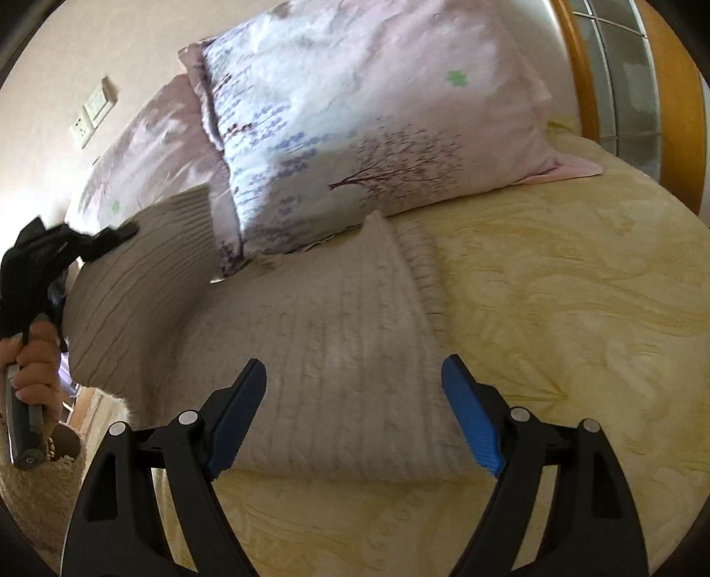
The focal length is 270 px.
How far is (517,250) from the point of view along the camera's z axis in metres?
0.194

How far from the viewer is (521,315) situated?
6.11 inches

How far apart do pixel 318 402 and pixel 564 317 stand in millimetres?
164

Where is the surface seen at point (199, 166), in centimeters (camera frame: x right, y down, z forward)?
(-22.1, -17.6, 31.7)

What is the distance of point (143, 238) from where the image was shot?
188 millimetres

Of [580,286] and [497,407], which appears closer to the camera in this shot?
[497,407]

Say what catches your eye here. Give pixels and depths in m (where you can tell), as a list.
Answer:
- wall socket (93, 111)
- beige cable-knit sweater (337, 337)
- yellow bedspread (577, 311): 0.134 m
- wooden headboard (676, 111)

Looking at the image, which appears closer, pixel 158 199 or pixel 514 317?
pixel 514 317

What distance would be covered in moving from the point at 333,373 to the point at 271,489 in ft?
0.302

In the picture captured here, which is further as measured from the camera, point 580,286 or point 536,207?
point 536,207

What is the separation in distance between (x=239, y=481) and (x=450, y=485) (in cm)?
14.1

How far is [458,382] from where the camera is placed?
9.4 cm

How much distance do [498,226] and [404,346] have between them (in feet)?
0.509

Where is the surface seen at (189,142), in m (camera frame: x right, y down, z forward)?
(-0.238, -0.212, 0.299)

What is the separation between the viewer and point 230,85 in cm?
26.2

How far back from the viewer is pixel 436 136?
8.85 inches

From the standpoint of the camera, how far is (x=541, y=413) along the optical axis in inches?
4.26

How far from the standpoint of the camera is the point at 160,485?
0.150m
